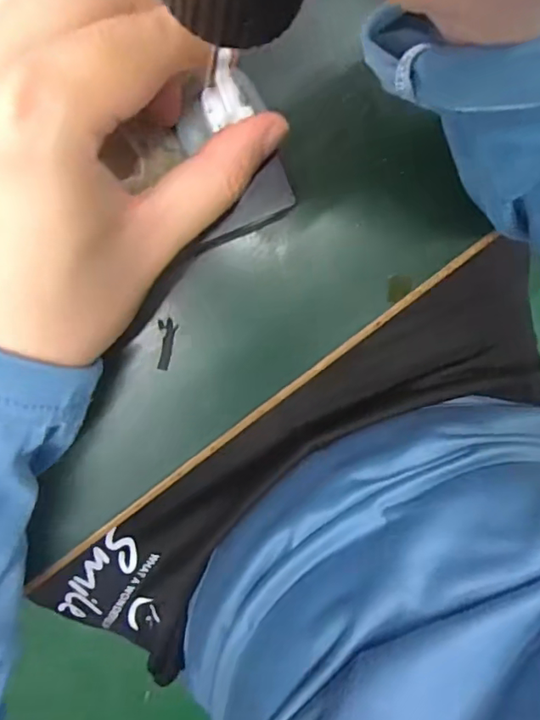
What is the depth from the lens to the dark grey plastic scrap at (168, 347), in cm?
21.7
